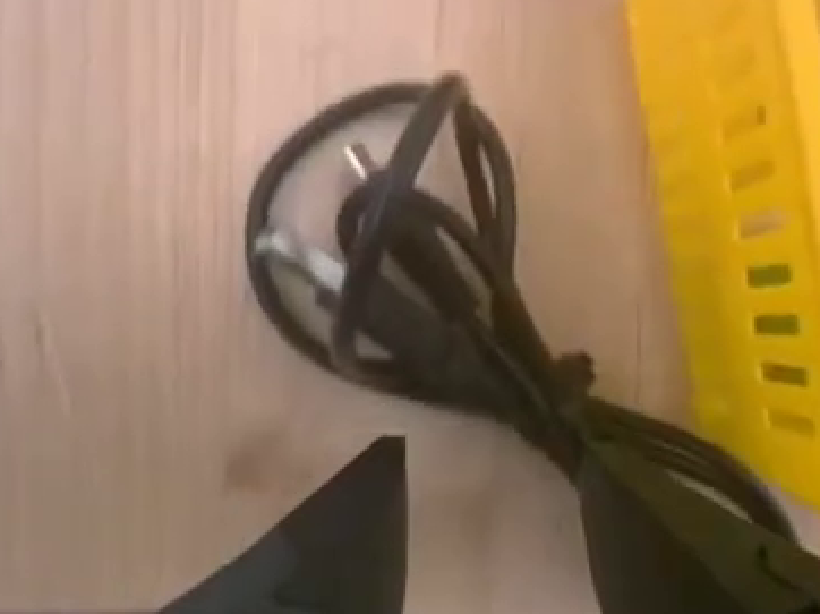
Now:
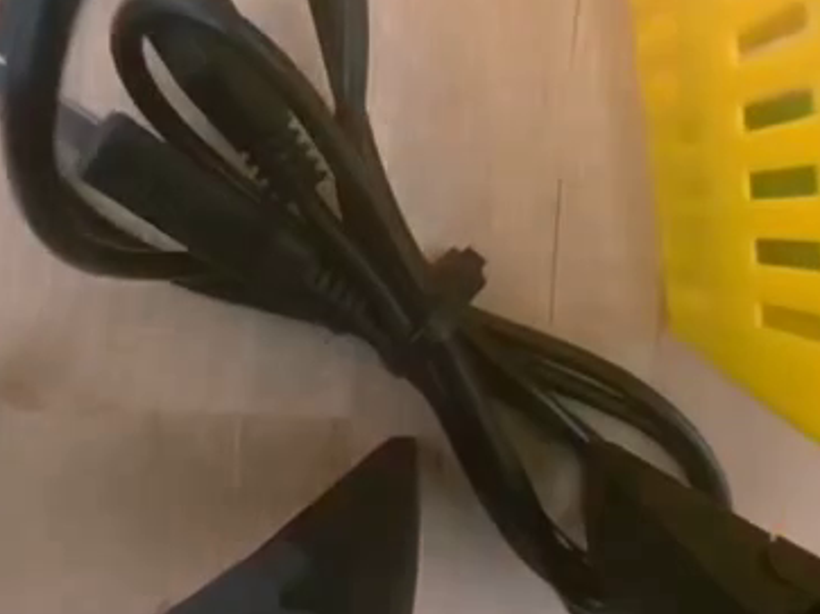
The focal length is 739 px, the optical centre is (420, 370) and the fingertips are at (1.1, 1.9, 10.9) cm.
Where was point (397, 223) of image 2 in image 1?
[532, 330]
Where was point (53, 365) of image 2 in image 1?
[270, 457]
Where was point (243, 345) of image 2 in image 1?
[410, 434]
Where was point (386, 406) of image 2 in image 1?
[519, 474]
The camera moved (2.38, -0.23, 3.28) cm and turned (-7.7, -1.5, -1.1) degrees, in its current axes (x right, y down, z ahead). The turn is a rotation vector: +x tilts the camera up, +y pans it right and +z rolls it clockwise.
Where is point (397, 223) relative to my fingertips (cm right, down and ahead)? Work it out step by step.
In image 1: (532, 330)
Lens distortion: small
With the camera's turn undone = (532, 330) rotated by (7.7, 1.5, 1.1) degrees = (556, 231)
Shift in x = 556 - 397 = 159 px
Pixels from centre = 556 - 420 = 136 px
Depth = (focal length · move right - pixels from centre · move ahead) / shift = (739 · 2.38 - 136 · 3.28) / 159 = (1758.82 - 446.08) / 159 = 1312.74 / 159 = 8.3 cm
Right of the camera = (x - centre x) · depth / focal length = (397 - 420) · 8.3 / 739 = -0.3 cm
Down from the camera = (y - centre y) · depth / focal length = (223 - 370) · 8.3 / 739 = -1.7 cm
Offset = (right, down, depth) - fingertips = (-0.3, -1.7, 8.3) - (1.1, 1.9, 10.9) = (-1.4, -3.6, -2.6) cm
Would closing now pinch that exact spot? no
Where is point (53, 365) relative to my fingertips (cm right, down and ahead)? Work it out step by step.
In image 1: (270, 457)
Lens distortion: small
With the camera's turn undone = (270, 457) rotated by (7.7, 1.5, 1.1) degrees = (290, 354)
Shift in x = 290 - 53 = 237 px
Pixels from centre = 290 - 420 = -130 px
Depth = (focal length · move right - pixels from centre · move ahead) / shift = (739 · 2.38 - (-130) · 3.28) / 237 = (1758.82 - (-426.4)) / 237 = 2185.22 / 237 = 9.2 cm
Right of the camera = (x - centre x) · depth / focal length = (53 - 420) · 9.2 / 739 = -4.6 cm
Down from the camera = (y - centre y) · depth / focal length = (365 - 370) · 9.2 / 739 = -0.1 cm
Offset = (right, down, depth) - fingertips = (-4.6, -0.1, 9.2) - (1.1, 1.9, 10.9) = (-5.7, -2.0, -1.7) cm
Would closing now pinch that exact spot? no
